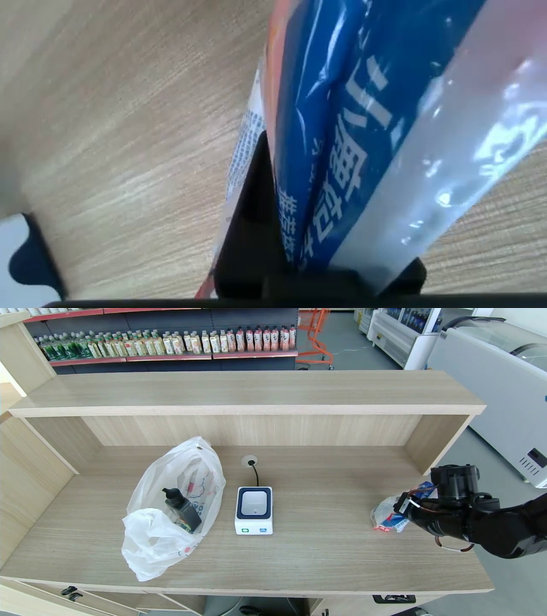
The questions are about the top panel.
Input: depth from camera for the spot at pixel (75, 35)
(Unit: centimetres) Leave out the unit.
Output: 25
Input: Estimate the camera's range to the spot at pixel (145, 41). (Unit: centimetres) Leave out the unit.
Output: 22
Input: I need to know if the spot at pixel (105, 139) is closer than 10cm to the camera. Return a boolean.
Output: false
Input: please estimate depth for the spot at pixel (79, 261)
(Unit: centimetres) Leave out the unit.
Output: 27
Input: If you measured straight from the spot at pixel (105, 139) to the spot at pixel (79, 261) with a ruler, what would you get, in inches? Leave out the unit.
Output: 5
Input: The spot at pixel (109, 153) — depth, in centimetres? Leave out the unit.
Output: 24
